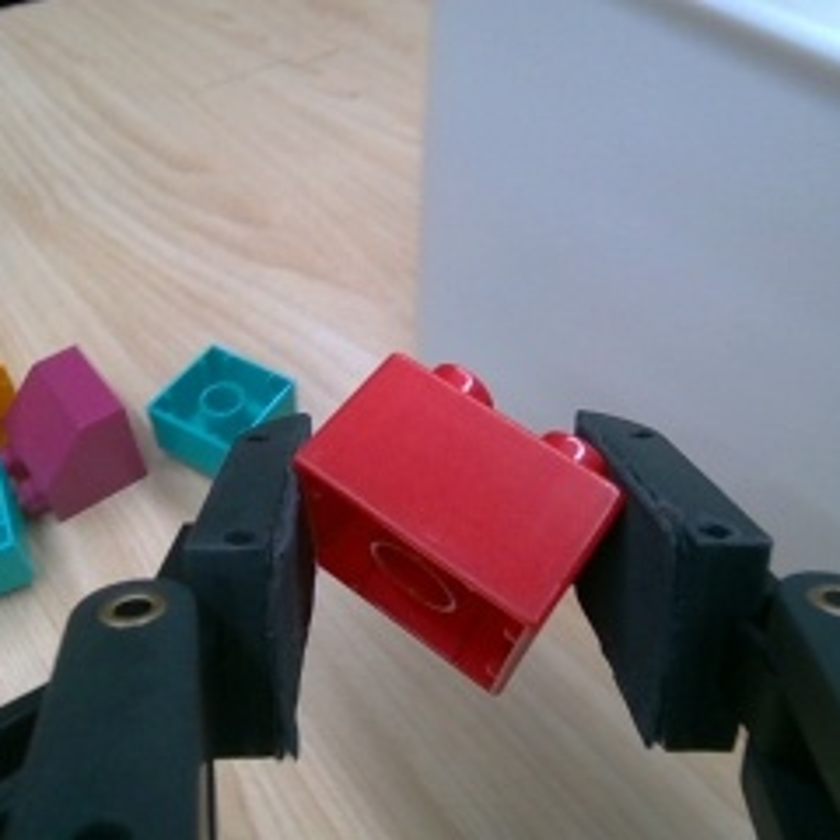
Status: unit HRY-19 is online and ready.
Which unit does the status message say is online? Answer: The unit that is online is HRY-19.
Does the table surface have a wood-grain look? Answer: Yes, the surface has a light wood-grain look.
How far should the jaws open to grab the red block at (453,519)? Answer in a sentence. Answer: Width-wise, the red block at (453,519) comes in at 3.2 cm.
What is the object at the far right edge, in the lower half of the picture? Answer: It is part of the dark gripper's right finger.
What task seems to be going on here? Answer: A gripper seems to be picking up or moving toy building blocks.
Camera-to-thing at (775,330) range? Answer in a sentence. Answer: The thing at (775,330) is at a depth of 12.2 cm.
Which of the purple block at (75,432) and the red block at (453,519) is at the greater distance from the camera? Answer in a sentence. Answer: Comparing how far the purple block at (75,432) and the red block at (453,519) are from the camera, the farther is the purple block.
